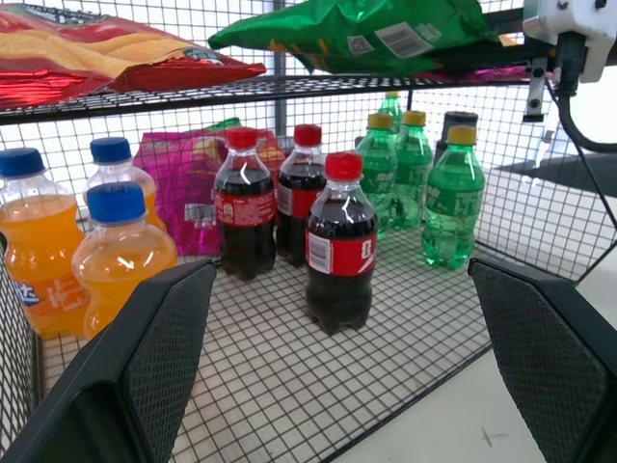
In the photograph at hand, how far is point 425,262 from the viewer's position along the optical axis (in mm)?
447

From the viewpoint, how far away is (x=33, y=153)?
0.942 ft

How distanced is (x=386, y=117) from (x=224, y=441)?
0.37m

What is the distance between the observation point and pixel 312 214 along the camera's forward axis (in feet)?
1.02

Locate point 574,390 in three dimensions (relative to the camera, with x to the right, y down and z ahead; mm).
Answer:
(46, 27, 64)

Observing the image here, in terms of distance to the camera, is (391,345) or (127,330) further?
(391,345)

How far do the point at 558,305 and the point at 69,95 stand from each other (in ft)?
0.53

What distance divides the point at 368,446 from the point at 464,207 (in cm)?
25.9

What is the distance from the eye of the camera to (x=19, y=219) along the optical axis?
27.9cm

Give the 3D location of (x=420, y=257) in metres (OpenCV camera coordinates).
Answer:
(0.137, 0.029, 0.457)

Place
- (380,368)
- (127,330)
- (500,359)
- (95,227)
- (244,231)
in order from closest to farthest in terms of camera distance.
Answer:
(127,330) < (500,359) < (95,227) < (380,368) < (244,231)

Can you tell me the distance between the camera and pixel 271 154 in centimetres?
57.8

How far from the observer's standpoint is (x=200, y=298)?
0.299 feet

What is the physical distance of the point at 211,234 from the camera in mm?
442

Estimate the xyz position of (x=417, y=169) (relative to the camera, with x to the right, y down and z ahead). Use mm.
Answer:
(139, -80, 476)

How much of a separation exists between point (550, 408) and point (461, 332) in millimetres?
289

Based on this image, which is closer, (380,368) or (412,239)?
(380,368)

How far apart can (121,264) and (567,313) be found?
21.0 centimetres

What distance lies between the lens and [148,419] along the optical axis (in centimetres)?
6.4

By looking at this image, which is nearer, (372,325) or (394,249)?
(372,325)

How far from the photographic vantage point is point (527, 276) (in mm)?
81

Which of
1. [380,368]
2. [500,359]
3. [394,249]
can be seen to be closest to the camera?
[500,359]

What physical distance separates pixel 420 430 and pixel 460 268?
0.760 ft
